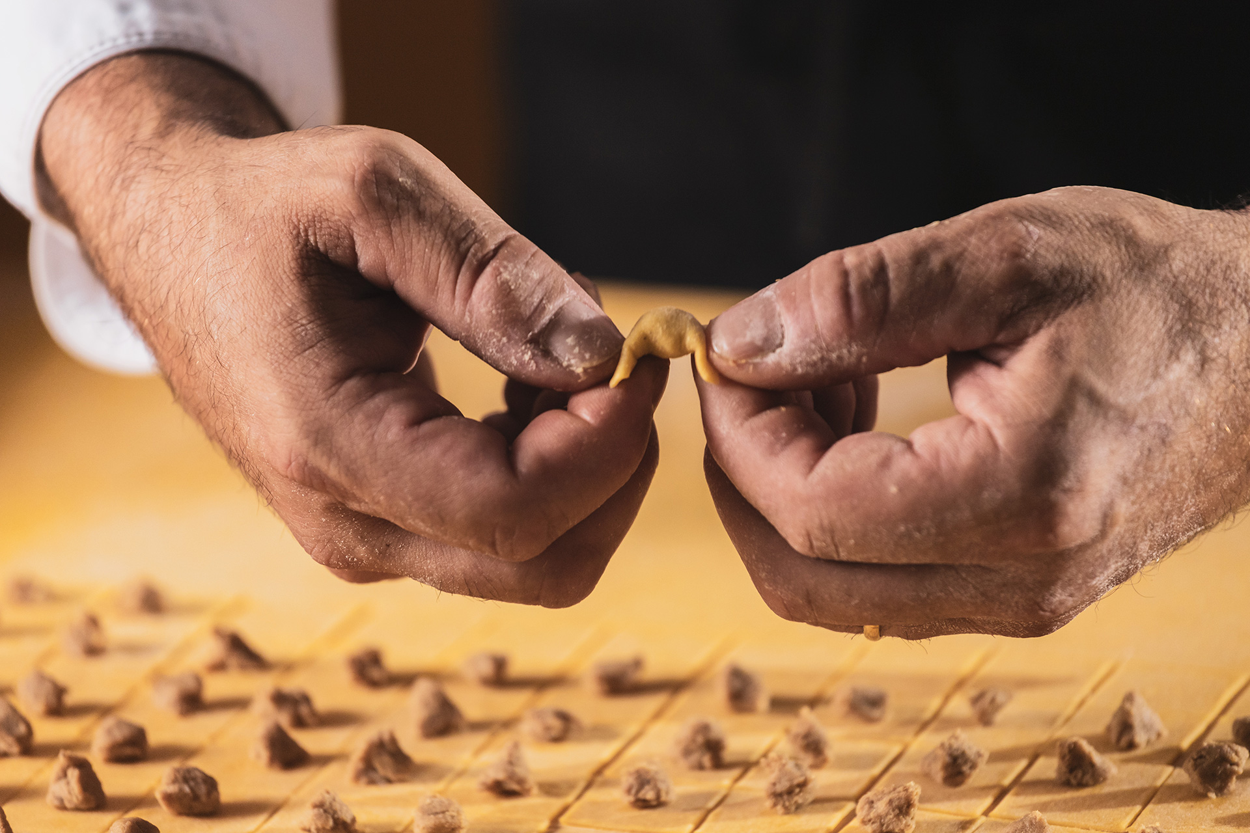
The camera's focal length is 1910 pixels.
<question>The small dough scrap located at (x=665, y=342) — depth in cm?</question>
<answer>40.4 centimeters.</answer>
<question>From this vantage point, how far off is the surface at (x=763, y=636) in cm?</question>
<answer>56.7 centimeters.</answer>
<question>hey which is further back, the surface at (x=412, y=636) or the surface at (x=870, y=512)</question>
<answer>The surface at (x=412, y=636).</answer>
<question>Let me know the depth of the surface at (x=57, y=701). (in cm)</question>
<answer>52.3 centimeters.</answer>
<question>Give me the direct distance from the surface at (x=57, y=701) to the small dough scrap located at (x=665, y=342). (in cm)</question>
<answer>22.3 centimeters.</answer>
